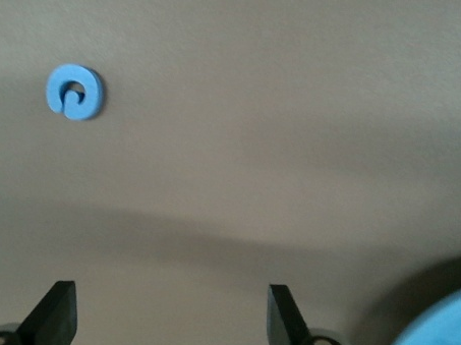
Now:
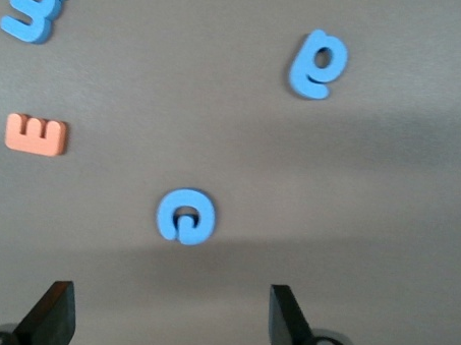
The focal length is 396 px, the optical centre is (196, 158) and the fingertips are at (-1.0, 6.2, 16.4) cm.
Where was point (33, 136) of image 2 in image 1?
out of view
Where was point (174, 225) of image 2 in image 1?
[61, 98]
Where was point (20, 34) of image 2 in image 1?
out of view
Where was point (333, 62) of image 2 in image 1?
out of view
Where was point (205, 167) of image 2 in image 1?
[97, 46]
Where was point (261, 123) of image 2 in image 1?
[153, 8]
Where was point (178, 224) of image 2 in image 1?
[65, 98]
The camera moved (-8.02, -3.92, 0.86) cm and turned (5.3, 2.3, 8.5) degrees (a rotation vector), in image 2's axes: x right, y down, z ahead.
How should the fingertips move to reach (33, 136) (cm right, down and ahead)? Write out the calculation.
Match in image 1: out of view, so can't triangulate
Depth ≈ 22.2 cm
Right of the camera = (x - centre x) · depth / focal length = (33 - 196) · 22.2 / 396 = -9.1 cm
Down from the camera = (y - centre y) · depth / focal length = (136 - 158) · 22.2 / 396 = -1.2 cm
From the fingertips = (right, down, depth) - fingertips = (-9.1, -1.2, 22.2) - (-1.0, 6.2, 16.4) = (-8.1, -7.4, 5.8) cm
Between the fingers? no
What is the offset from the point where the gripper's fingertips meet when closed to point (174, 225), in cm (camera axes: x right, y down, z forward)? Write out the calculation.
Match in image 1: (61, 98)
Lens distortion: small
With the camera's turn undone = (61, 98) rotated by (-5.3, -2.3, -8.5) degrees = (39, 156)
Parallax in x = 39 - 174 = -135 px
Pixels from centre = 39 - 196 = -157 px
Depth = (focal length · move right - pixels from centre · move ahead) / parallax = (396 · (-8.02) - (-157) · 0.86) / (-135) = (-3175.92 - (-135.02)) / (-135) = -3040.9 / (-135) = 22.5 cm
Right of the camera = (x - centre x) · depth / focal length = (174 - 196) · 22.5 / 396 = -1.2 cm
Down from the camera = (y - centre y) · depth / focal length = (225 - 158) · 22.5 / 396 = 3.8 cm
From the fingertips = (right, down, depth) - fingertips = (-1.2, 3.8, 22.5) - (-1.0, 6.2, 16.4) = (-0.2, -2.4, 6.1) cm
Between the fingers? no
